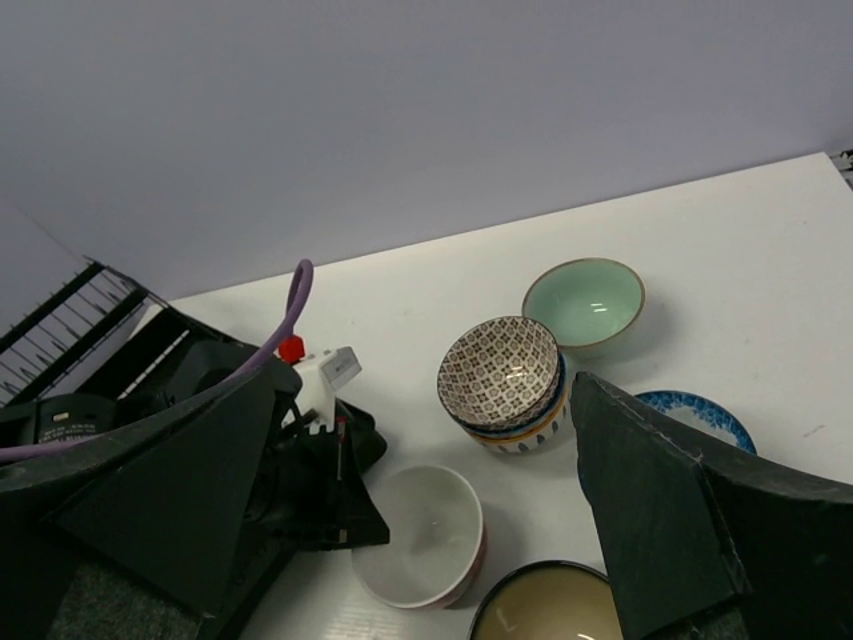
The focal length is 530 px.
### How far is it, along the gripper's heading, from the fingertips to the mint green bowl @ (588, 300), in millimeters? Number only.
289

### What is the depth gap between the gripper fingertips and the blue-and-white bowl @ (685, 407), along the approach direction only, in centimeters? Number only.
12.2

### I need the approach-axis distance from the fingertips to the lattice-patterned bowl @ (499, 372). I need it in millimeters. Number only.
197

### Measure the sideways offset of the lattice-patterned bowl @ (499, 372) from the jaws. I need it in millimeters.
62 to the right

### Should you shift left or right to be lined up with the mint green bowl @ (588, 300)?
right

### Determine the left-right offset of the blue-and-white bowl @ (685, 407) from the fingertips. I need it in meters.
0.193 to the right

